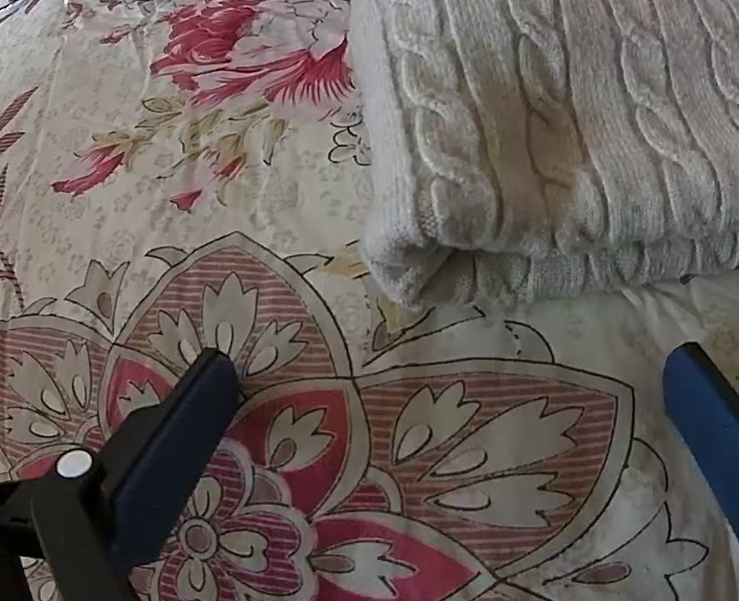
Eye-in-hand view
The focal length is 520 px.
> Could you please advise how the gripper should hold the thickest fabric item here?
Grip a folded edge gently, avoiding snags
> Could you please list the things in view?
Cream cable-knit item, floral fabric, blue-and-black gripper jaws
> Which is nearer to the camera, would you say: the point at (667, 22) or the floral bedspread at (137, 186)?
The point at (667, 22)
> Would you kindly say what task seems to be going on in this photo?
A gripper seems to be approaching a folded cable-knit item, perhaps to pick it up or fold it.
